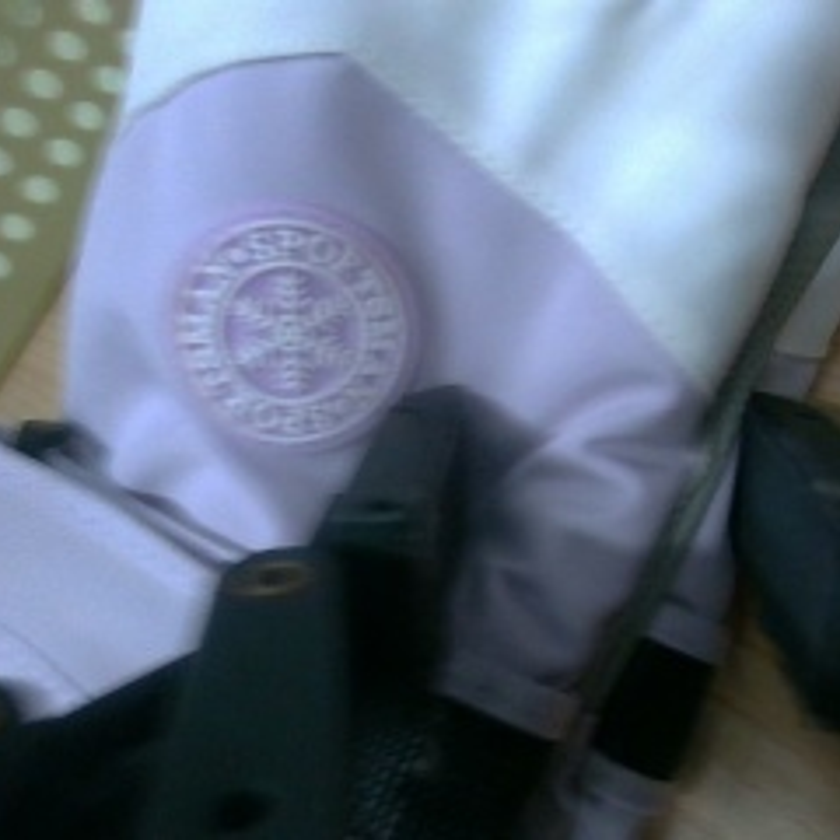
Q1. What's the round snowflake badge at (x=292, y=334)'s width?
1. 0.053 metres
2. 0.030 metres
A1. 2.

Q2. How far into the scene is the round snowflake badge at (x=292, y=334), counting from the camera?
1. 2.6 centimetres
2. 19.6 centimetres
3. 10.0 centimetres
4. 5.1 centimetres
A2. 3.

